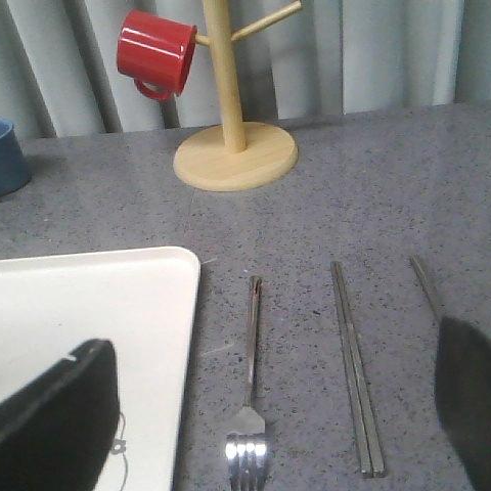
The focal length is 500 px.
> Using column numbers that increase to the right, is the column of the spoon handle at 425,284 the bigger number compared with the fork at 252,369?
yes
> Seen by the camera, which item is not farther right, the spoon handle at 425,284 or the fork at 252,369?
the fork
